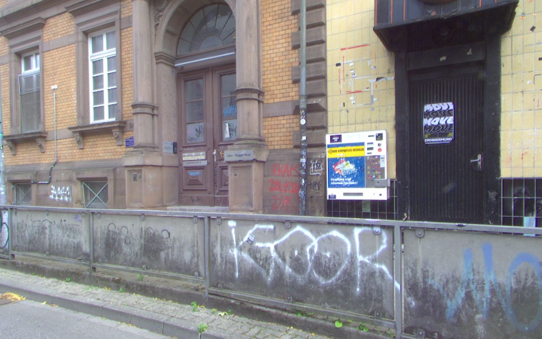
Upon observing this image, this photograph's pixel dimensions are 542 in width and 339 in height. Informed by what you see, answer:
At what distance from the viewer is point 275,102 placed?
707cm

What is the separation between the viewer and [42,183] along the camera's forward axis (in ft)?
31.9

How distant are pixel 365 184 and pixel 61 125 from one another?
8.15 metres

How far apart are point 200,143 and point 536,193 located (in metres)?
6.11

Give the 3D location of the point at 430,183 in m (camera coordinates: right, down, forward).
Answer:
(2.53, 0.22, 6.16)

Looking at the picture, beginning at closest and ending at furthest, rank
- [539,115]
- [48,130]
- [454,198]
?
[539,115]
[454,198]
[48,130]

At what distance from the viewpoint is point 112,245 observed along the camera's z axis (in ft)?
16.2

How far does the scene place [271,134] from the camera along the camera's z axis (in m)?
7.10

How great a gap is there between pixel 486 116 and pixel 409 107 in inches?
41.5

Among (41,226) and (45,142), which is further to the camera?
(45,142)

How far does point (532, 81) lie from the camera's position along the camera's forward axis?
546 centimetres

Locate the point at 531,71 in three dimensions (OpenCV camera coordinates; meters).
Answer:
(3.57, -1.28, 5.47)

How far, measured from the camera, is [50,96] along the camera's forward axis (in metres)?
9.95

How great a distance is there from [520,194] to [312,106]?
331 centimetres

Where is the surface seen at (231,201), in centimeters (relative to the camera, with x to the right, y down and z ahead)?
(-73, 57, 683)

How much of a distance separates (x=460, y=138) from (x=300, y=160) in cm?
249

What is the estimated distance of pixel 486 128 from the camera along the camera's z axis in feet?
19.1

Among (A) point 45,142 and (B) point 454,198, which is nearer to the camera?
(B) point 454,198

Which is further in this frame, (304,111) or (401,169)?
(304,111)

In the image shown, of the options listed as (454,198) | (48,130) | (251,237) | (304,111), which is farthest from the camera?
(48,130)

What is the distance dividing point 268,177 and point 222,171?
162 centimetres

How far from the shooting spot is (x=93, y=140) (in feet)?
30.2

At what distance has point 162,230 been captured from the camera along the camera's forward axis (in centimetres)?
453
